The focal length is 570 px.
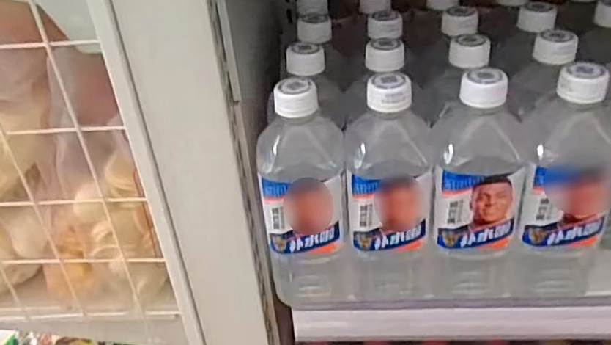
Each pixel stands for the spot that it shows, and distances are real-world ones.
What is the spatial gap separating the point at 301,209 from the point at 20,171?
0.724 feet

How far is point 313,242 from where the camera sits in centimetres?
44.3

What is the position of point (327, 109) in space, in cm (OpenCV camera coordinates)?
(1.9, -5.3, 47.6)

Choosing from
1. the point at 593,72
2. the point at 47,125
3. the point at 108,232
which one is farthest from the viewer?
the point at 108,232

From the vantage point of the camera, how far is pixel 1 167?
44.2cm

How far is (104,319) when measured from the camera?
0.543 m

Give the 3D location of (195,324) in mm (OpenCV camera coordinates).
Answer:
(-102, 140, 530)

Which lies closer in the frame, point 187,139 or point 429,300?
point 187,139

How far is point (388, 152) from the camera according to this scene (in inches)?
16.00

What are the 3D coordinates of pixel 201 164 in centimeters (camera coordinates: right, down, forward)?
(-7.8, -0.6, 42.8)

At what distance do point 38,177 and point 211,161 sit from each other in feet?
0.470

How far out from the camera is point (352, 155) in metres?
0.417

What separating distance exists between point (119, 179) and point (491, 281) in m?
0.312

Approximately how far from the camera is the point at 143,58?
379mm

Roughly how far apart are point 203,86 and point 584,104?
0.256 m

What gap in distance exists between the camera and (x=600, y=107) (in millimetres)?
396

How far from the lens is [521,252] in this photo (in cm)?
45.2

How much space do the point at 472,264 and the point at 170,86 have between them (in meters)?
0.272

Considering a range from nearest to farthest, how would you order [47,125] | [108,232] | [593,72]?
[593,72], [47,125], [108,232]

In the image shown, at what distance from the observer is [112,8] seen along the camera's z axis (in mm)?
359

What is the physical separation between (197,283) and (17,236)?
0.156 metres

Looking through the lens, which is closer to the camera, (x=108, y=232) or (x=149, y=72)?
(x=149, y=72)
